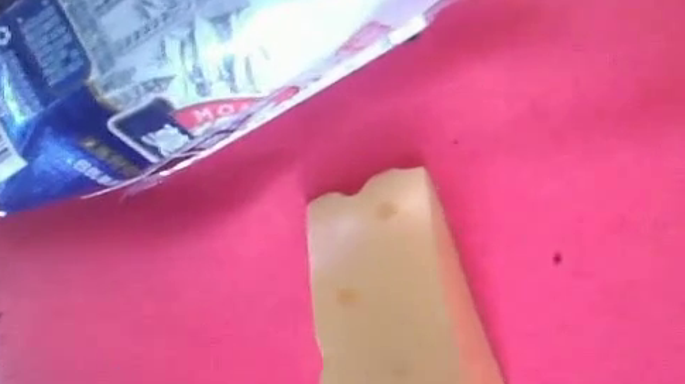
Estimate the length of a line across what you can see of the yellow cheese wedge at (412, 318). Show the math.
Actual span: about 3.8 cm
Edges: (320, 347), (471, 301)
Span in the image = sqrt((471 - 320)^2 + (347 - 301)^2) = 158 px
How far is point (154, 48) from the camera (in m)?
0.125
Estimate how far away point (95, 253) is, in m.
0.194
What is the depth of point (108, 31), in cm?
12.6
